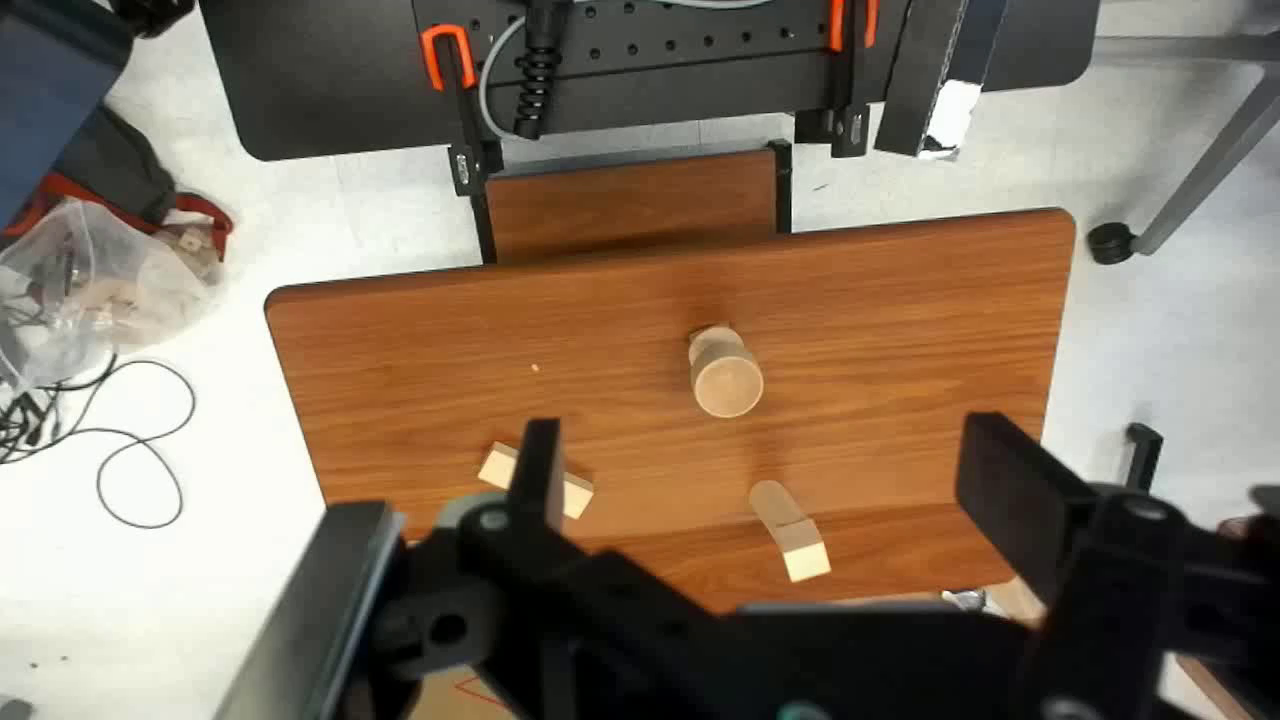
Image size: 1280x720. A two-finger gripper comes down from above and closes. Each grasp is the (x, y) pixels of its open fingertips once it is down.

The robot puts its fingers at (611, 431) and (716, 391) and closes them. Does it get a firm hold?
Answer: No

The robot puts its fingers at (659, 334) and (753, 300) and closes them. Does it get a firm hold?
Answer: No

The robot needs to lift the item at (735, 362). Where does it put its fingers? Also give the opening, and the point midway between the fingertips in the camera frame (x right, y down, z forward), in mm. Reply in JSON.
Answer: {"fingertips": [[677, 382], [768, 353]], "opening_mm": 67, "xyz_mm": [57, 4, 514]}

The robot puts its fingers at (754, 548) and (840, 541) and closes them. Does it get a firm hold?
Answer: Yes

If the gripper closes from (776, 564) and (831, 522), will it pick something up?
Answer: Yes

